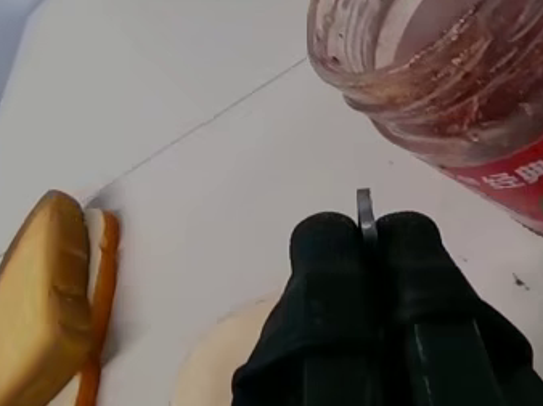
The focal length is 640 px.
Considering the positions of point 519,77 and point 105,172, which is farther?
point 105,172

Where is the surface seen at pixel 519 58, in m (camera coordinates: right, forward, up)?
(0.039, 0.097, 0.023)

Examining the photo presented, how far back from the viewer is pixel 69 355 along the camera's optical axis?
1.002ft

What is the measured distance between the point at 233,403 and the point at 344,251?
0.091 ft

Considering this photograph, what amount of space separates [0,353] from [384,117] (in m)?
0.304

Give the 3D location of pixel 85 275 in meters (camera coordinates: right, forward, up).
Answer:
(-0.098, 0.338, -0.038)

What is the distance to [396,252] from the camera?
3.44 inches

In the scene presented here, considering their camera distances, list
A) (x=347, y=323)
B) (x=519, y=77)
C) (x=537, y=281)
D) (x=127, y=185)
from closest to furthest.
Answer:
(x=347, y=323) → (x=519, y=77) → (x=537, y=281) → (x=127, y=185)

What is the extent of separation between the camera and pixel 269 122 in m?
0.279

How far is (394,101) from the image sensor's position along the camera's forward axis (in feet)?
0.356

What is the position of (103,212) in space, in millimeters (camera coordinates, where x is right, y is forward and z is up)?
(-95, 364, -5)

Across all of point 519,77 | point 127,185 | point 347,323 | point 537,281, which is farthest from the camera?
point 127,185

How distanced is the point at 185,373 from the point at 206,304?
0.032 meters

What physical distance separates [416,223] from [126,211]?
0.288m

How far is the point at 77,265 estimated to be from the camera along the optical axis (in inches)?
13.36

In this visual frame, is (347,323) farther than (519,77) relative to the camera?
No

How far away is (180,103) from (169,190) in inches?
2.31

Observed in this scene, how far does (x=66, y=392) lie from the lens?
0.312 meters

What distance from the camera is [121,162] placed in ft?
1.311

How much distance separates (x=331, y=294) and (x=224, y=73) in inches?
10.74

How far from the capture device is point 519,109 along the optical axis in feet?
0.338

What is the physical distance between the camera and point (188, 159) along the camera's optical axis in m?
0.328

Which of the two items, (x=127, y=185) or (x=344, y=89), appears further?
(x=127, y=185)
